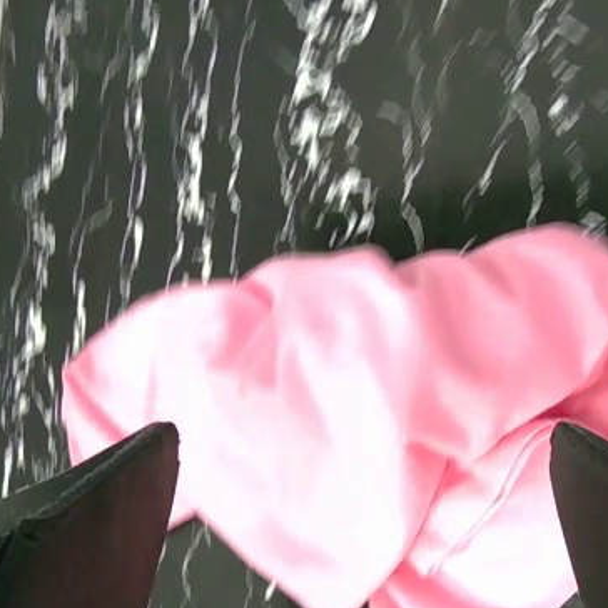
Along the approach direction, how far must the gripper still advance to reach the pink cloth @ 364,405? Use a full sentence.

Along the tool axis, the pink cloth @ 364,405 sits beyond the tool tip by 110 millimetres.

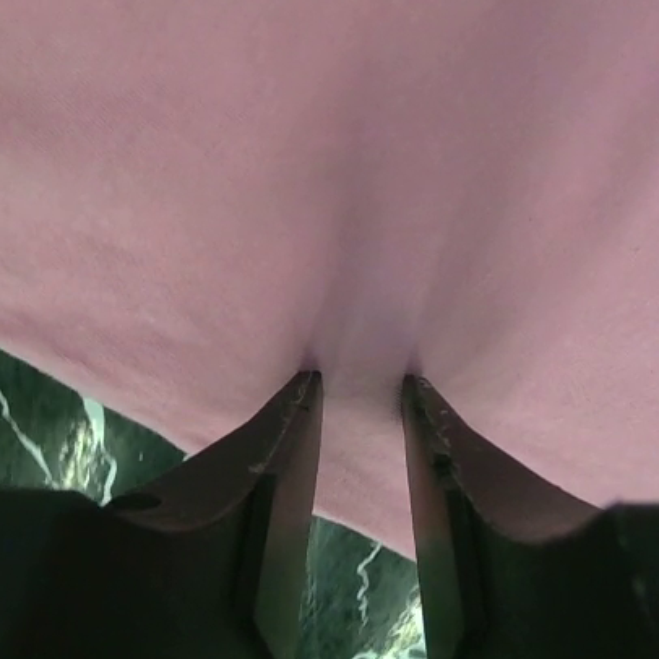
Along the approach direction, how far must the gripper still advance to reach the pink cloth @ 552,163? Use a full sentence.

Along the tool axis, the pink cloth @ 552,163 sits beyond the tool tip by 23 millimetres.

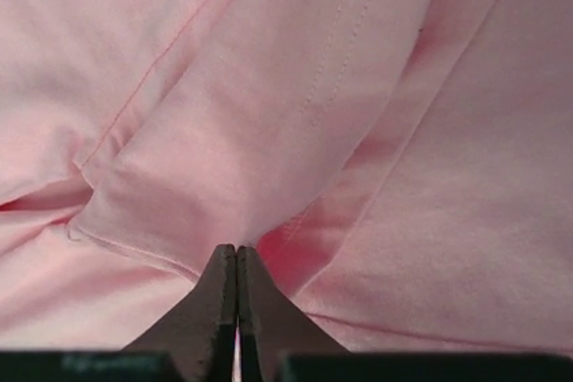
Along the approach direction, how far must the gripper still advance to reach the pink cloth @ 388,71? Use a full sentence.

Along the tool axis, the pink cloth @ 388,71 sits beyond the tool tip by 33 millimetres.

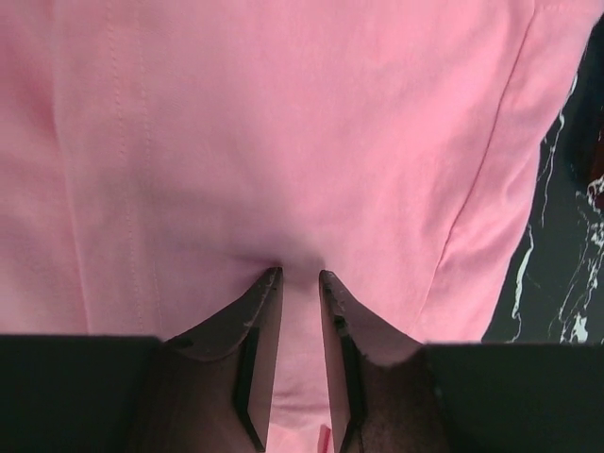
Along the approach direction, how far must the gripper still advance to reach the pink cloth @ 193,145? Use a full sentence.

Along the tool axis, the pink cloth @ 193,145 sits beyond the tool tip by 24 millimetres.

